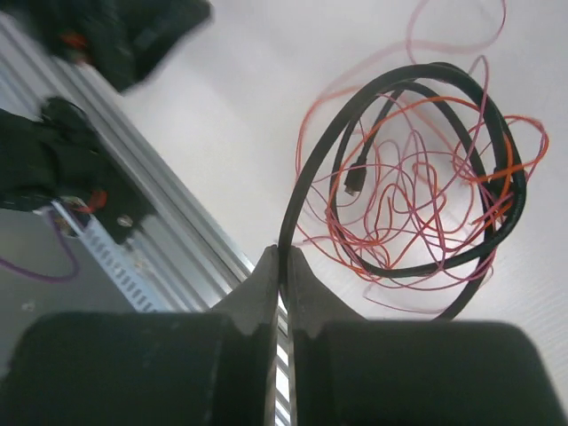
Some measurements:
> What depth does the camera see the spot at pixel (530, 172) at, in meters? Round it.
0.29m
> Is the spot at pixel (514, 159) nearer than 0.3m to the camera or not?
yes
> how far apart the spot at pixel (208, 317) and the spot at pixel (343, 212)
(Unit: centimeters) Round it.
32cm
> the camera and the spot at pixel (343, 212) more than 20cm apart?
yes
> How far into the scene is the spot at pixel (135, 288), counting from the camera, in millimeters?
435mm
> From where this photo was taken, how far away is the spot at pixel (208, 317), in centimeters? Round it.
3cm
